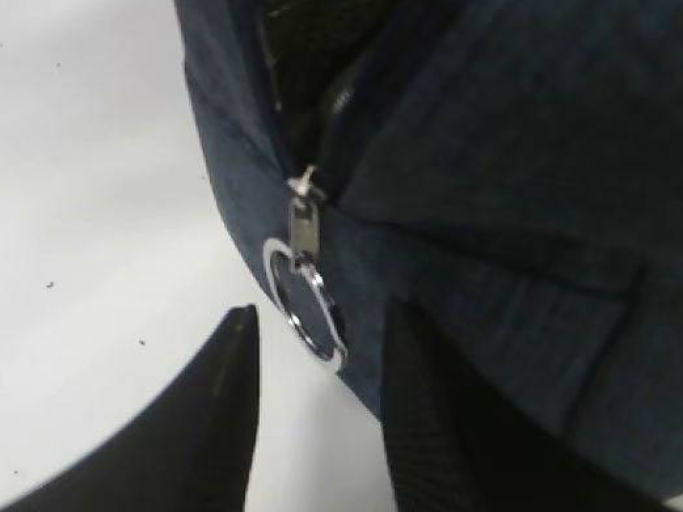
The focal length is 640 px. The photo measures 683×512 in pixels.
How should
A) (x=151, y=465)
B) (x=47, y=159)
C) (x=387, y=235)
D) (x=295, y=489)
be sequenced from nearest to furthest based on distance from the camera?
(x=151, y=465) → (x=387, y=235) → (x=295, y=489) → (x=47, y=159)

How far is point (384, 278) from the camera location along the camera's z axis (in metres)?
0.118

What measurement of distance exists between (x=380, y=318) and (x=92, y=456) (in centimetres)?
6.6

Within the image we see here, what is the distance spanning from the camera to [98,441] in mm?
184

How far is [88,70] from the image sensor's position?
27.8 cm

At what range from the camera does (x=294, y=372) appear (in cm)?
19.8

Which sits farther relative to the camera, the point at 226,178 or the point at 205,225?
the point at 205,225

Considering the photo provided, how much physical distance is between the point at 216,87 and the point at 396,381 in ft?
0.195

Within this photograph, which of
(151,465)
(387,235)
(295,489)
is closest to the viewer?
(151,465)

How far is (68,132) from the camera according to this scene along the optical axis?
0.255m

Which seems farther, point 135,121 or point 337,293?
point 135,121

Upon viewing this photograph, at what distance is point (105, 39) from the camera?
291mm

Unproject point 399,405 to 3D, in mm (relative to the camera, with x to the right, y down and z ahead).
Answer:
(9, 24, 108)

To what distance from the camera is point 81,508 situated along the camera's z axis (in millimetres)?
63

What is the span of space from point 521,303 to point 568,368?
17 millimetres

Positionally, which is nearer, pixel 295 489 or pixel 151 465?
pixel 151 465

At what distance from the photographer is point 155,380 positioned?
19.4 centimetres

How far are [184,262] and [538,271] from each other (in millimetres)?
141

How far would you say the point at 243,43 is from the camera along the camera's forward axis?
8.9 cm

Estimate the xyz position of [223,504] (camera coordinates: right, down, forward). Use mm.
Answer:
(-15, 33, 87)

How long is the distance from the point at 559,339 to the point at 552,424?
0.022 m

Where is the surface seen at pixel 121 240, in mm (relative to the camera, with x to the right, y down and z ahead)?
(-77, -6, 224)

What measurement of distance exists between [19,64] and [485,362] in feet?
0.835
